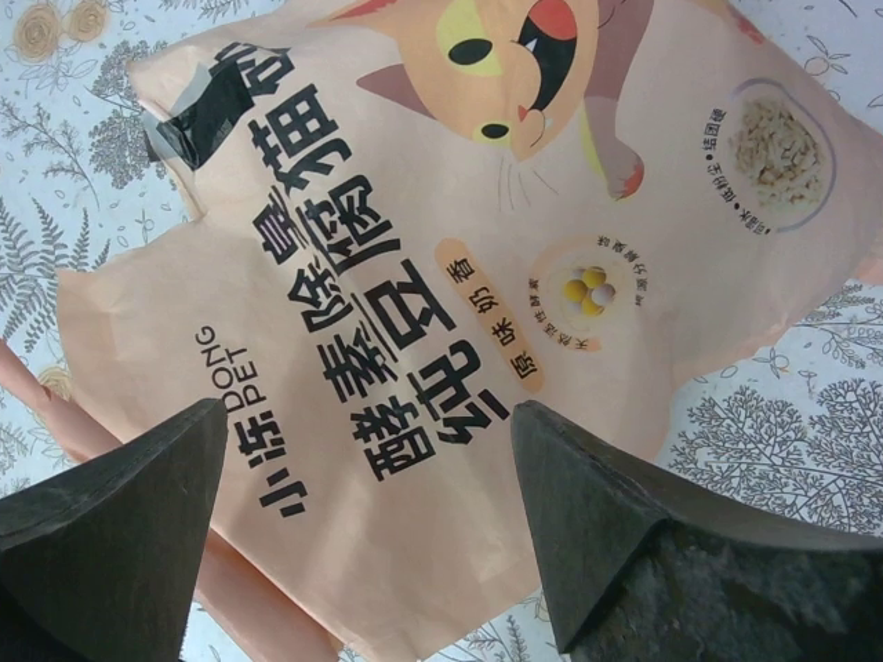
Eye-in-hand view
Input: Which way should I jog the tool to line it up with the peach litter bag at (471, 248), left or right?
Output: Right
Input: Would moving the gripper 3in in its pointing direction leave it still before the peach litter bag at (471, 248)? Answer yes or no.
Output: No
